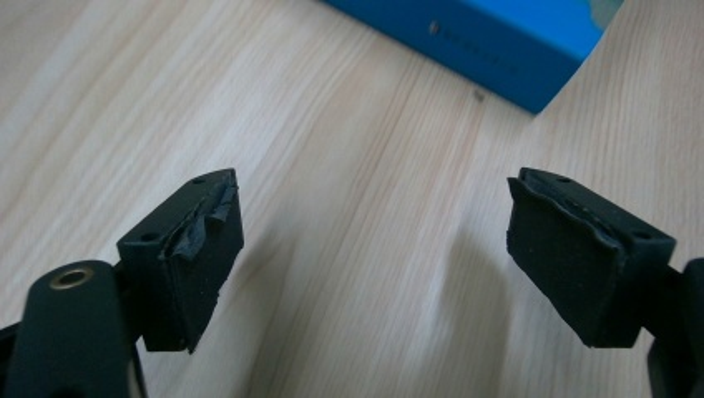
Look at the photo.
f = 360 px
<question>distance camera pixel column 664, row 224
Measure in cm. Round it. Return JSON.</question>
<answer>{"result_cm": 12}</answer>
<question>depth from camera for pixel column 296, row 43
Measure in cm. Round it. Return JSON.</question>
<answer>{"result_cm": 14}</answer>
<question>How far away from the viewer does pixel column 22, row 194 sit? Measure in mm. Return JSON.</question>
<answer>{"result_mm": 110}</answer>
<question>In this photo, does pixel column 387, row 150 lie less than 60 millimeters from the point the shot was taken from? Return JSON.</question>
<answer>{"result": false}</answer>
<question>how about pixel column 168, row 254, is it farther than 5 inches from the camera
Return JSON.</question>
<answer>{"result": false}</answer>
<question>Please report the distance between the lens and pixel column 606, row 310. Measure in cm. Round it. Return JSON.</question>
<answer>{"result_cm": 7}</answer>
